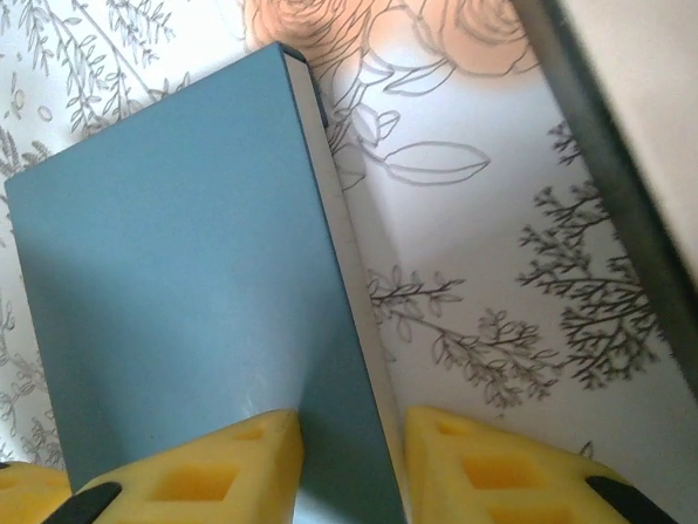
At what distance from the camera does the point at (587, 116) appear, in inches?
3.0 in
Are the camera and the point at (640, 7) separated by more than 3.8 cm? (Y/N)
Y
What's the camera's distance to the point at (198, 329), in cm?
9.9 cm
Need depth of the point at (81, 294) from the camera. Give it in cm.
11.3 cm
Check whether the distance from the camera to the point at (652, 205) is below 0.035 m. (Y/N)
N
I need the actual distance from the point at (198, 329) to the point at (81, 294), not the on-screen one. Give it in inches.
1.5 in
